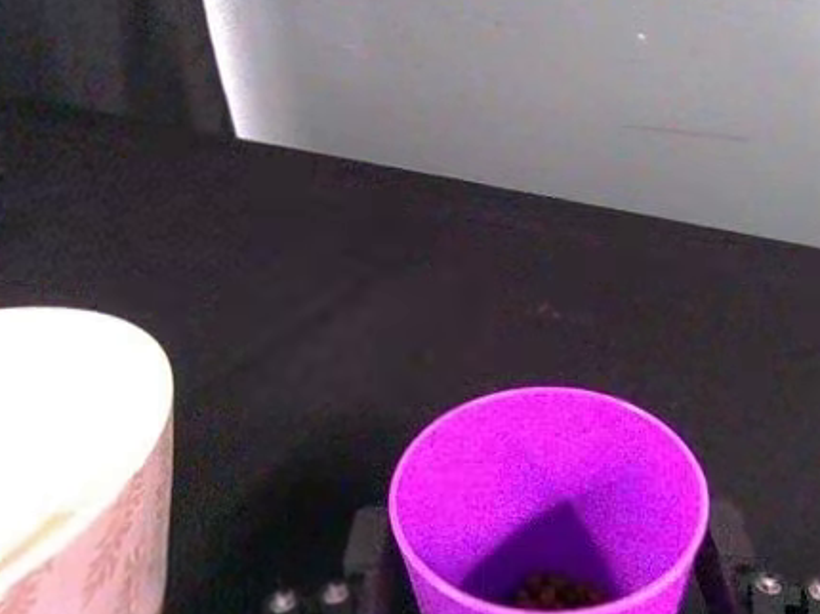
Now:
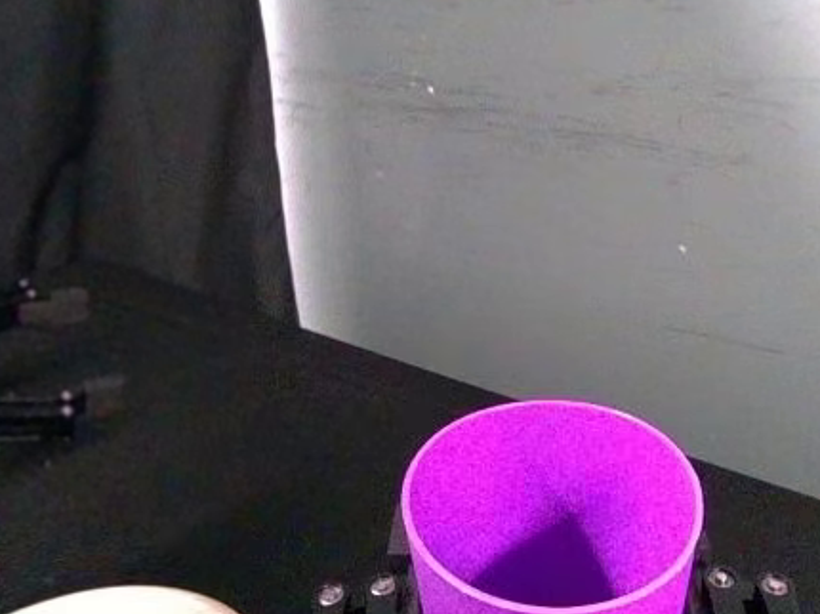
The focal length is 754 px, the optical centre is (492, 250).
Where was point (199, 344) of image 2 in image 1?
[118, 157]
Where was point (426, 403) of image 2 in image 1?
[366, 190]
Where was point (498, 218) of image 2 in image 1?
[443, 25]
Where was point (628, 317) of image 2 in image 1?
[586, 120]
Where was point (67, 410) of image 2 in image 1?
out of view
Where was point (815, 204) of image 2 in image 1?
out of view
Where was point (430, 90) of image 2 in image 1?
out of view
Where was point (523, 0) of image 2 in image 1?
out of view
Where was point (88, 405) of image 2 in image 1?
out of view
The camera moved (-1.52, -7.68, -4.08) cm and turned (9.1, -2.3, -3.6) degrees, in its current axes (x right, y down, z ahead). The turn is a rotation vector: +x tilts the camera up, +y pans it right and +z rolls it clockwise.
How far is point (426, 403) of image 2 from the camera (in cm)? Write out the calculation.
In image 1: (366, 190)
Lens distortion: small
Corrected for the turn = (366, 190) rotated by (-9.1, 2.3, 3.6) degrees = (397, 303)
Shift in y = 303 - 403 = -100 px
Pixels from centre = 303 - 250 = 53 px
Depth = (focal length * move down - pixels from centre * move ahead) / shift = (754 * (-7.68) - 53 * (-4.08)) / (-100) = (-5790.72 - (-216.24)) / (-100) = -5574.48 / (-100) = 55.7 cm
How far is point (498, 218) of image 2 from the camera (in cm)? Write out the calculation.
In image 1: (443, 25)
Lens distortion: small
Corrected for the turn = (443, 25) rotated by (-9.1, 2.3, 3.6) degrees = (485, 149)
Shift in y = 149 - 218 = -69 px
Pixels from centre = 149 - 250 = -101 px
Depth = (focal length * move down - pixels from centre * move ahead) / shift = (754 * (-7.68) - (-101) * (-4.08)) / (-69) = (-5790.72 - 412.08) / (-69) = -6202.8 / (-69) = 89.9 cm
